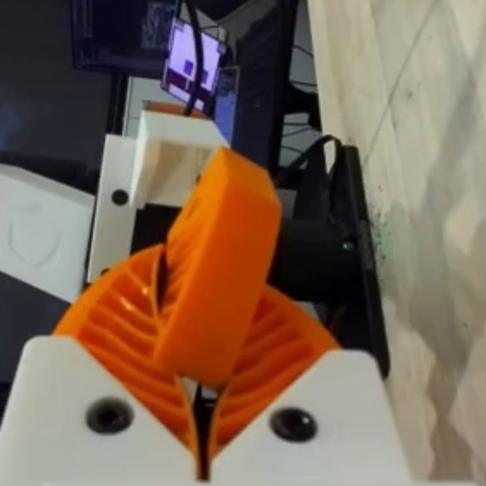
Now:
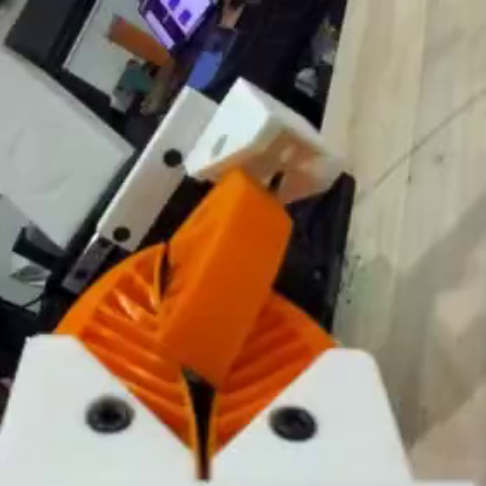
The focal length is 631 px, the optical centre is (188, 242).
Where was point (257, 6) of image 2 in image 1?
[244, 37]
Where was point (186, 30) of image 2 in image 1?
[209, 85]
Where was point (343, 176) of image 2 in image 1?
[343, 149]
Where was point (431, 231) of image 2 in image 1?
[423, 162]
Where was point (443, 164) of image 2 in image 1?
[414, 99]
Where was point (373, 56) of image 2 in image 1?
[337, 33]
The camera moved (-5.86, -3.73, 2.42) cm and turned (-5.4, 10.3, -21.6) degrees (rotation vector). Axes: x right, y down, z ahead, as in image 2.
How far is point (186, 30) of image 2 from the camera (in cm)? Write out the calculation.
In image 1: (209, 85)
Lens distortion: small
Corrected for the turn = (209, 85) rotated by (5.4, -10.3, 21.6) degrees = (166, 19)
Disparity in x = 166 - 186 = -20 px
Pixels from centre = 166 - 188 = -22 px
Depth = (focal length * move right - pixels from centre * move ahead) / disparity = (631 * (-5.86) - (-22) * 2.42) / (-20) = (-3697.66 - (-53.24)) / (-20) = -3644.42 / (-20) = 182.2 cm
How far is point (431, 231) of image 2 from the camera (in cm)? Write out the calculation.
In image 1: (423, 162)
Lens distortion: small
Corrected for the turn = (423, 162) rotated by (5.4, -10.3, 21.6) degrees = (328, 176)
Disparity in x = 328 - 431 = -103 px
Pixels from centre = 328 - 188 = 140 px
Depth = (focal length * move right - pixels from centre * move ahead) / disparity = (631 * (-5.86) - 140 * 2.42) / (-103) = (-3697.66 - 338.8) / (-103) = -4036.46 / (-103) = 39.2 cm
